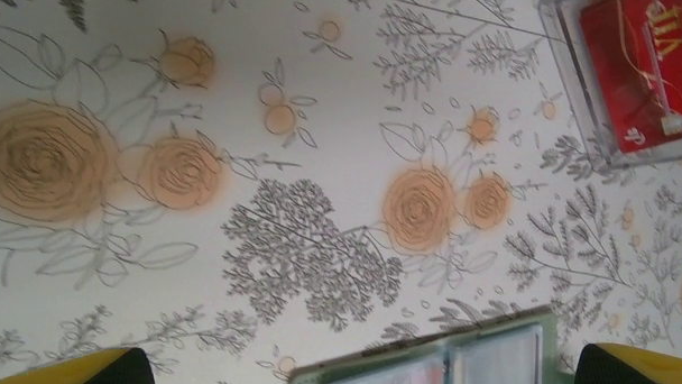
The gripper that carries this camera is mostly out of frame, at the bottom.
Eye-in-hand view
How far must the end effector travel sideways and vertically to aim directly at the sage-green folding card holder at pixel (310,382)? A rough figure will do.
Left 22 mm and down 80 mm.
How much more must the gripper move forward for its fingers to be level with the sage-green folding card holder at pixel (310,382)? A rough figure will do.
68 mm.
Q: lateral offset of the red card at pixel (679,25) from the end effector's fingertips. A rough figure will do.
Right 159 mm.
Camera distance of the red card at pixel (679,25)? A rough figure will do.
215 mm.
